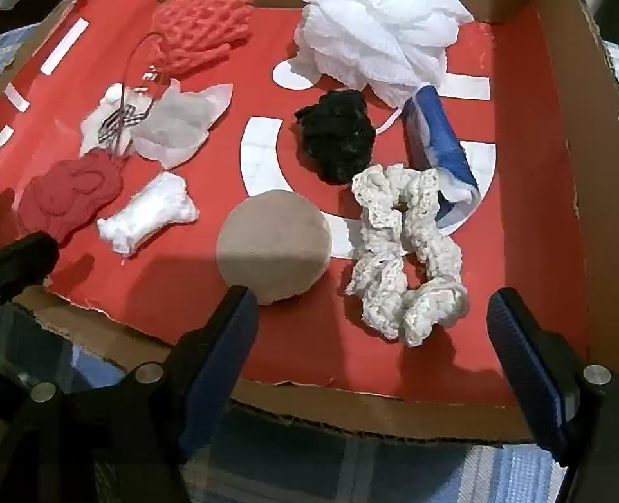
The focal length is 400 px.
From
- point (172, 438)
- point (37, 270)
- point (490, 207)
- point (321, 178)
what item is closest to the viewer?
point (172, 438)

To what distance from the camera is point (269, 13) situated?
0.270m

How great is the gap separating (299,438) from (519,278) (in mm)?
115

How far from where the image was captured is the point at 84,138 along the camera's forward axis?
22.7cm

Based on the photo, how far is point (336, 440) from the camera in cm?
14.8

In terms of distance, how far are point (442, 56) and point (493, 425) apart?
0.188 metres

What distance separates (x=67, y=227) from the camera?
0.635ft

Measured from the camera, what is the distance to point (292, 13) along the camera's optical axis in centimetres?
26.5

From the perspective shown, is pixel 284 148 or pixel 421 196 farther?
pixel 284 148

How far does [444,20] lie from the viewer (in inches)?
6.92

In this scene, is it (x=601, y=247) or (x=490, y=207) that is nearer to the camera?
(x=601, y=247)

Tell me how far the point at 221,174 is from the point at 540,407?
0.183m

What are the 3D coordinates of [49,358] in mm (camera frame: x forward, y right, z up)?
(182, -146, -64)

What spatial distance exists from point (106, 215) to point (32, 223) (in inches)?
1.85

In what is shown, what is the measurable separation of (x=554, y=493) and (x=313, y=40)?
0.250 metres

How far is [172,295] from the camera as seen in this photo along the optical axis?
18.1 centimetres

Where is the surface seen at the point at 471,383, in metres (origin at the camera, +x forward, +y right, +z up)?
(0.143, 0.062, -0.054)

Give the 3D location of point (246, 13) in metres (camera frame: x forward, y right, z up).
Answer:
(0.228, -0.047, 0.155)

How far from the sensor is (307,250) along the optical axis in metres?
0.172

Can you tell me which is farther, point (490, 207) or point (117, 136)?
point (117, 136)

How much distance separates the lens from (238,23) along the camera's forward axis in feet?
0.760

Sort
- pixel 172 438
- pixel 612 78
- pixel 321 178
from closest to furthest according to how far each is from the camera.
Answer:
pixel 172 438, pixel 612 78, pixel 321 178

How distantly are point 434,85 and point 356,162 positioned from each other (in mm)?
73
